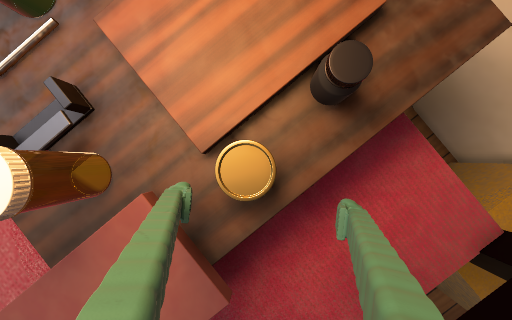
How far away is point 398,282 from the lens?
0.104 meters

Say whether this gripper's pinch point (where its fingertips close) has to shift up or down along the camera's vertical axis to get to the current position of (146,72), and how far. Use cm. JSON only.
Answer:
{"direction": "up", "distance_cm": 19.2}

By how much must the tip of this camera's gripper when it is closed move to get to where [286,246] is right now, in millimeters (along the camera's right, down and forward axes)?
(55, 119, 166)

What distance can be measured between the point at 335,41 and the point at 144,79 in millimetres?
280

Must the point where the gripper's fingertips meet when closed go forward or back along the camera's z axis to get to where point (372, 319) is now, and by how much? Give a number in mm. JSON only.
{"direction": "back", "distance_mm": 198}

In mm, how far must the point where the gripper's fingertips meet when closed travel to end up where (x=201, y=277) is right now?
134

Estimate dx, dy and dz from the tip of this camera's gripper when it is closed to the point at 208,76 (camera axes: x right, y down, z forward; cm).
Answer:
(-7.9, -18.5, 2.0)

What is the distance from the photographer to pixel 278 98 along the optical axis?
1.090 feet

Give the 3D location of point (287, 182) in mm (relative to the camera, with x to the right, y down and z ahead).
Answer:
(48, 34, 332)

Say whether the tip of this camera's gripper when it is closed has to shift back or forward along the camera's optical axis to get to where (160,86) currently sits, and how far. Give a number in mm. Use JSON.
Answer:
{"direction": "forward", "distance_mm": 24}

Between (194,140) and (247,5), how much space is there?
20.8cm

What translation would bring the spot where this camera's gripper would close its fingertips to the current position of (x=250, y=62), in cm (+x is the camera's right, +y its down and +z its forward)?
(-1.8, -20.4, 1.8)

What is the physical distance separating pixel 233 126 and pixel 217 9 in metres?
0.171

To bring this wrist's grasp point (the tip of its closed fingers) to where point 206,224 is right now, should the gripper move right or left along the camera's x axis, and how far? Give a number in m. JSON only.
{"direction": "left", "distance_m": 0.086}

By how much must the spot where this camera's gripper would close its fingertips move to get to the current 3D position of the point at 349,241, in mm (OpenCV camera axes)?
(84, 18, -76)

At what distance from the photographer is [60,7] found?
346 millimetres

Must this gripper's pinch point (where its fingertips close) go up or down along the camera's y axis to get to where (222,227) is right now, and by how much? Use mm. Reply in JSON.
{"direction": "down", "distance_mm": 40}

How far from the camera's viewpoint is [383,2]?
306mm

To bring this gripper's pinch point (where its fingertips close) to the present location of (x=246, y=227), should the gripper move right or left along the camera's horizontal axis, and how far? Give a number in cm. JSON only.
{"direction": "left", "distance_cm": 2.5}

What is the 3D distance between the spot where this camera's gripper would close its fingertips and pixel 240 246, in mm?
213
